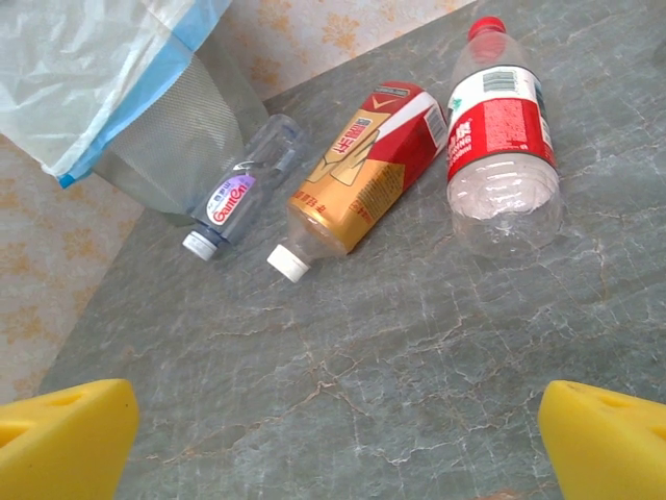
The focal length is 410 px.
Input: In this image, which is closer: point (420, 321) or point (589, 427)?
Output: point (589, 427)
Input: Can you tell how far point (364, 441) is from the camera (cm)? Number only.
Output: 24.0
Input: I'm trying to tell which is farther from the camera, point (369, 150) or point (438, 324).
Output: point (369, 150)
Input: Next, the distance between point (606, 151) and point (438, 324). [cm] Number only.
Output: 15.9
